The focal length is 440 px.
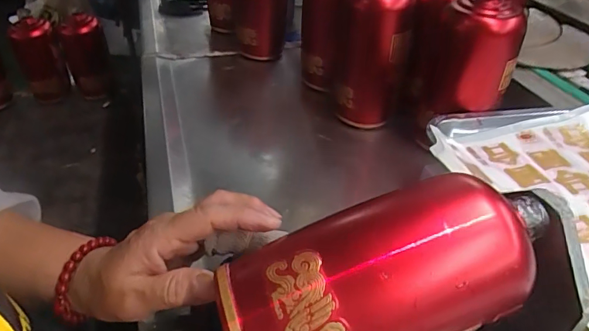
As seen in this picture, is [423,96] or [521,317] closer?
[521,317]

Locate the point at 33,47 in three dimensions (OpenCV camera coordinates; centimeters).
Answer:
(-53.0, -23.9, 86.3)

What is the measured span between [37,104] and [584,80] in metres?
1.00

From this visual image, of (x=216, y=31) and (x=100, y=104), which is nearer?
(x=216, y=31)

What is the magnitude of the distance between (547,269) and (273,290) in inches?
6.40

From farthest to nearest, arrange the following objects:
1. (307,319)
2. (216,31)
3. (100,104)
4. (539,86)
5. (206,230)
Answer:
(100,104), (216,31), (539,86), (206,230), (307,319)

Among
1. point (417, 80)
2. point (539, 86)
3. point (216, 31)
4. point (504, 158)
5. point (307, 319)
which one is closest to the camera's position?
point (307, 319)

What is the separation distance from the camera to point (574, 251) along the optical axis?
261 mm

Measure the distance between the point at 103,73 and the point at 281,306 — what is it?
0.81 m

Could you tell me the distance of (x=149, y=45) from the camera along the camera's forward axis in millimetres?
717

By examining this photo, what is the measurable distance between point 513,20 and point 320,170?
0.25 m

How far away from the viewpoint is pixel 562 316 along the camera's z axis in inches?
10.80

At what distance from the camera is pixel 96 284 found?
28.3 cm

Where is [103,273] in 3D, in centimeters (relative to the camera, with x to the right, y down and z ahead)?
(-12.2, 6.9, 28.0)

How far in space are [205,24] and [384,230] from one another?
65.8 cm

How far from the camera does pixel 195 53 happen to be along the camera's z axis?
2.362 ft

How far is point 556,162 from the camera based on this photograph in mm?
431

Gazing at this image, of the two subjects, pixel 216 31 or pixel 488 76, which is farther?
pixel 216 31

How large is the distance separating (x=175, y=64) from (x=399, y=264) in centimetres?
56.2

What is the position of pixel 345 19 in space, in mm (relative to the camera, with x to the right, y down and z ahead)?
(61, -179, 537)

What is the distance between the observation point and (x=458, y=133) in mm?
444

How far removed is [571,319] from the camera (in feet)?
0.89

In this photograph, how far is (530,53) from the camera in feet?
2.23
